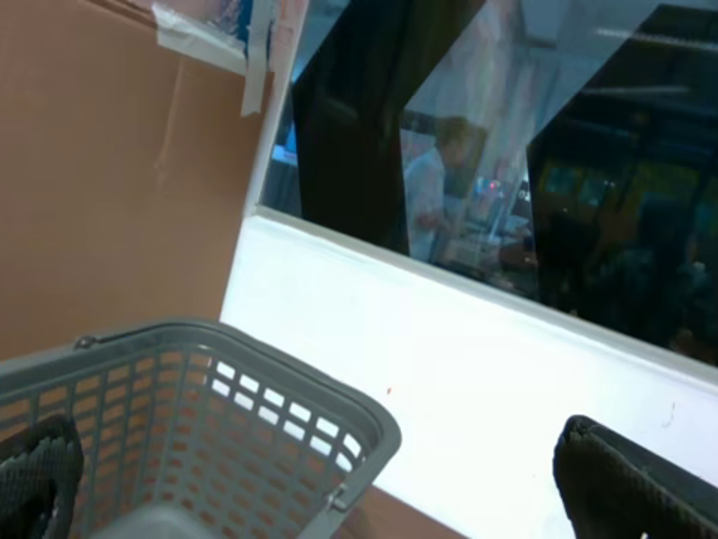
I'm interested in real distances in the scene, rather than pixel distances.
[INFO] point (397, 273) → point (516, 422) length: 11 inches
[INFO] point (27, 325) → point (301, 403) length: 13 inches
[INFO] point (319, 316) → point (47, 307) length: 17 inches
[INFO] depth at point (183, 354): 22 inches
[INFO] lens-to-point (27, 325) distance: 20 inches
